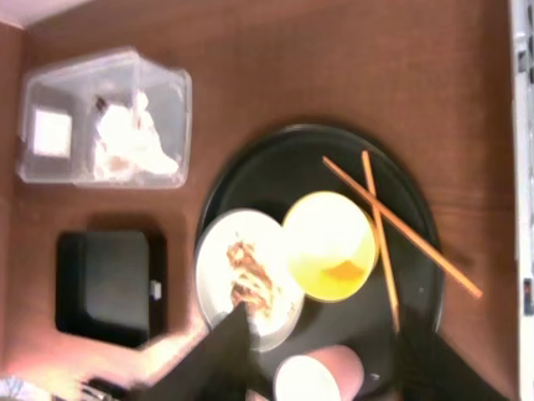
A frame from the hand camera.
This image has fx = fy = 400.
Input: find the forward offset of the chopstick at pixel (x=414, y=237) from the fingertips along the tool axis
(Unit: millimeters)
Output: 304
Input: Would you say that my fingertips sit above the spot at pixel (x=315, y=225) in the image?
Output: no
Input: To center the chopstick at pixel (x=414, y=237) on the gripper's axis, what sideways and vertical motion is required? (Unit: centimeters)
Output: 10.1 right and 17.4 down
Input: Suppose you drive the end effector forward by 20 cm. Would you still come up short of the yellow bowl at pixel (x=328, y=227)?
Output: yes
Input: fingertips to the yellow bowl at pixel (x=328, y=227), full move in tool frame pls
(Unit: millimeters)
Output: 7 right, 189 down and 348 forward
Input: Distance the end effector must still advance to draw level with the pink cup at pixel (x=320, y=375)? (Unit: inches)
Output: 8.7
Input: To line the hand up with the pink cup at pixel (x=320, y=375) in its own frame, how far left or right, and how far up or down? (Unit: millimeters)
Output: 2 left and 288 down
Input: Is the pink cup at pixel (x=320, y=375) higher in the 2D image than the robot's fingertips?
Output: no
